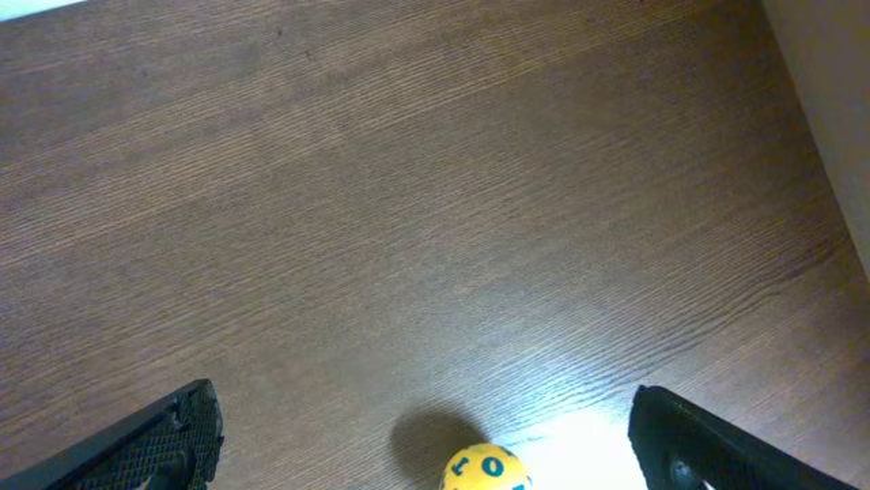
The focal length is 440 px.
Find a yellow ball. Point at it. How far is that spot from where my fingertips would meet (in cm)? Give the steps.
Where the fingertips would meet: pixel (430, 405), depth ≈ 9.5 cm
Yellow ball: pixel (484, 468), depth ≈ 29.9 cm
Forward = object depth − fingertip depth = 29.9 − 9.5 = 20.4 cm
Right of the fingertips ≈ 3.7 cm
Down from the fingertips ≈ 11.9 cm
Distance = √(forward² + right² + down²) = √(20.4² + 3.7² + 11.9²) = 23.9 cm
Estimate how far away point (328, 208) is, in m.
0.324
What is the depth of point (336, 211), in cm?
32.5
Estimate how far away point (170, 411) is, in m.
0.077
